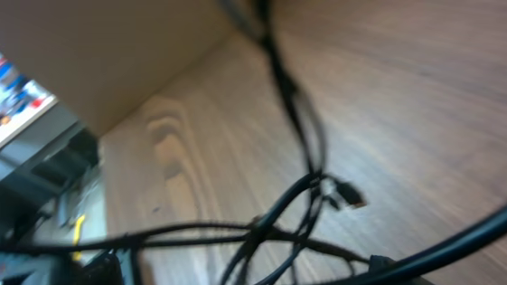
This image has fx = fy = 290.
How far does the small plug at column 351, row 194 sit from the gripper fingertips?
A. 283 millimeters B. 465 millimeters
A
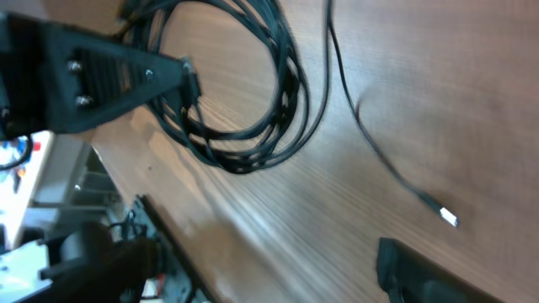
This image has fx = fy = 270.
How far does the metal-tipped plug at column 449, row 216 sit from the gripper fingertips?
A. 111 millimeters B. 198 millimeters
B
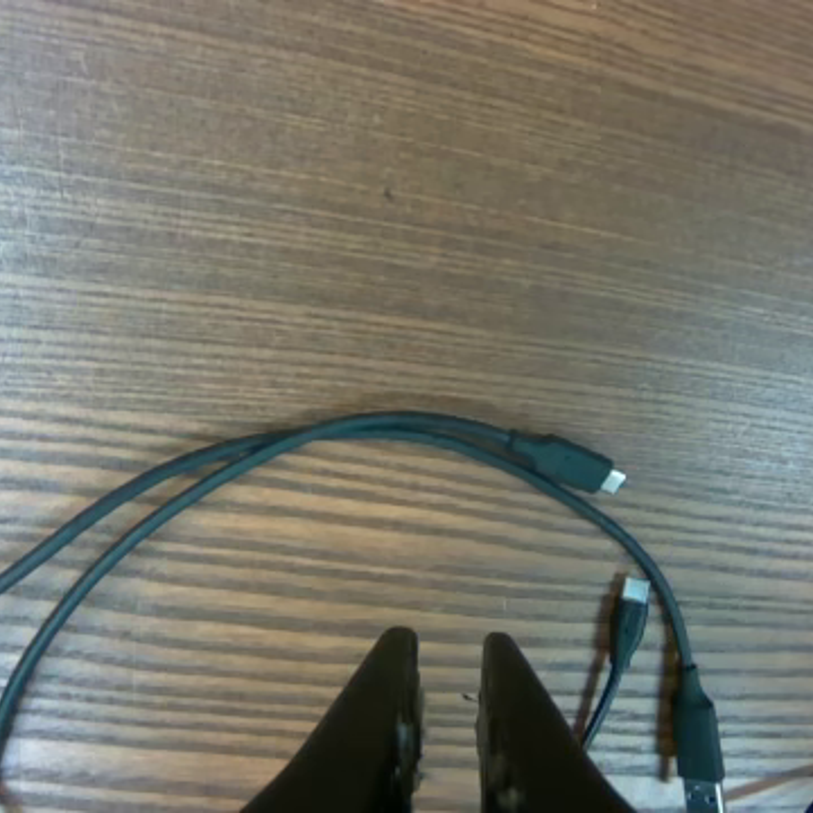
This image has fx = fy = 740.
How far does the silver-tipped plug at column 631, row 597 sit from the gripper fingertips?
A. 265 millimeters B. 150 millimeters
B
